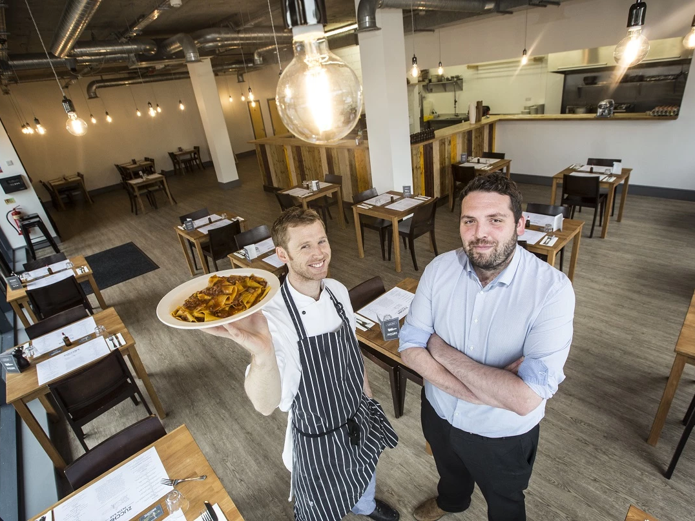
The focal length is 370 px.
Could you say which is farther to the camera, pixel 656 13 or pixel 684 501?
pixel 656 13

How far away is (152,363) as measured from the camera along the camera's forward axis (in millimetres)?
3959

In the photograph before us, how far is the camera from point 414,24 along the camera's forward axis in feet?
26.3

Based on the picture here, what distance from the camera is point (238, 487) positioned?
258 cm

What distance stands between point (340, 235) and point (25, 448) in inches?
184

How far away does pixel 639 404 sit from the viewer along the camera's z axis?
2.74 metres

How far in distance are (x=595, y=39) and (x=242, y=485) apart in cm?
827

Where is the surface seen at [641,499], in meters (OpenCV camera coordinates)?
(1.76, 1.43, 2.14)

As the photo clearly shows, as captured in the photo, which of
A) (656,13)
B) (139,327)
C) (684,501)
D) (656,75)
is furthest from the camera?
(656,75)

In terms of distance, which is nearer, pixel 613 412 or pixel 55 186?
pixel 613 412

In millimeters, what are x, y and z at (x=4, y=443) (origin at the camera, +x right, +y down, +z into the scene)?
(-2589, 1387, 2908)

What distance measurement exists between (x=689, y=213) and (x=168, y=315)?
7.59m

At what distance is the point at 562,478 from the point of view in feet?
7.58

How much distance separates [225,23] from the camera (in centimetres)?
813

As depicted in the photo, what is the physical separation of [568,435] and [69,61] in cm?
899

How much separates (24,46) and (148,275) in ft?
19.4

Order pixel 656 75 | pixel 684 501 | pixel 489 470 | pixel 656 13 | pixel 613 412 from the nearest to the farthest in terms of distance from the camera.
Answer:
pixel 489 470, pixel 684 501, pixel 613 412, pixel 656 13, pixel 656 75

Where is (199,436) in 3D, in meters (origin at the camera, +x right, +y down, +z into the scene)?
(-1.18, 1.42, 3.03)

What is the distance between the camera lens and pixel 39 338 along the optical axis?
305 cm

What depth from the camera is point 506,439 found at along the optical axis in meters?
1.53

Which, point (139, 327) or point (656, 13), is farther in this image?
point (656, 13)

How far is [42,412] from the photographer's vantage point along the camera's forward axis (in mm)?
3331

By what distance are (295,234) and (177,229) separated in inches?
168
